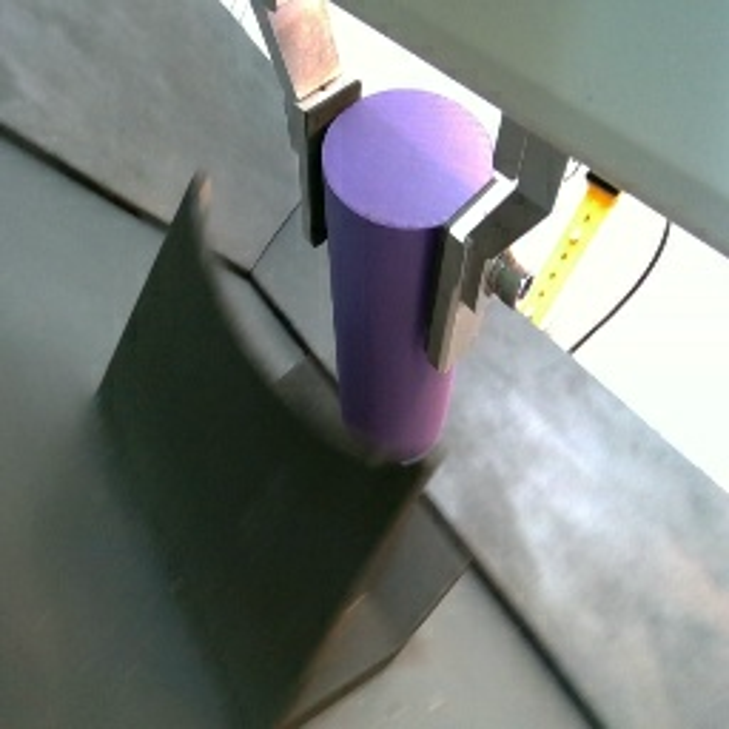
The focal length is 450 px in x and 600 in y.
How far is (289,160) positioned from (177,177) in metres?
0.169

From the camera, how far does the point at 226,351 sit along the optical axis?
0.138m

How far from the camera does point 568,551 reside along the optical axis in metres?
0.313

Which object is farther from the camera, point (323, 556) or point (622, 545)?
point (622, 545)

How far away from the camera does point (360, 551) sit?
4.15 inches

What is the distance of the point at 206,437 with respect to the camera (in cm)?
13.9

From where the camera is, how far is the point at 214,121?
435 mm

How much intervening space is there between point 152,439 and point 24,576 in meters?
0.052

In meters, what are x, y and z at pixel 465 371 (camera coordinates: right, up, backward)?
(0.098, -0.003, -0.400)

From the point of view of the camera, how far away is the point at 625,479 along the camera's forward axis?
0.347 m

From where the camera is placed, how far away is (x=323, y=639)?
0.354 ft

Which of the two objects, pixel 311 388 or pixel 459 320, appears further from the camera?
pixel 311 388

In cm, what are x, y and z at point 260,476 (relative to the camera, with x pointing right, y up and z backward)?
(-2.7, -2.3, -12.5)

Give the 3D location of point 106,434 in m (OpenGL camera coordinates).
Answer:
(-0.090, -0.018, -0.160)

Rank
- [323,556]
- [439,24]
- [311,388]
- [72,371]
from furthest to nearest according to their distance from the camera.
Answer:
[311,388] → [72,371] → [323,556] → [439,24]

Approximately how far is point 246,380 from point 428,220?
0.062 m

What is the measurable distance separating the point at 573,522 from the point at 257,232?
36.2cm

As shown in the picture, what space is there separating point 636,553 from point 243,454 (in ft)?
1.008

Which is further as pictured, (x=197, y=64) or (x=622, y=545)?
(x=197, y=64)

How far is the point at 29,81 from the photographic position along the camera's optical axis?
0.299m

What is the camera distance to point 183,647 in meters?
0.121

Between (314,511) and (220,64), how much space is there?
438mm

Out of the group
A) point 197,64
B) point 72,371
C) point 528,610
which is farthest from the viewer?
point 197,64
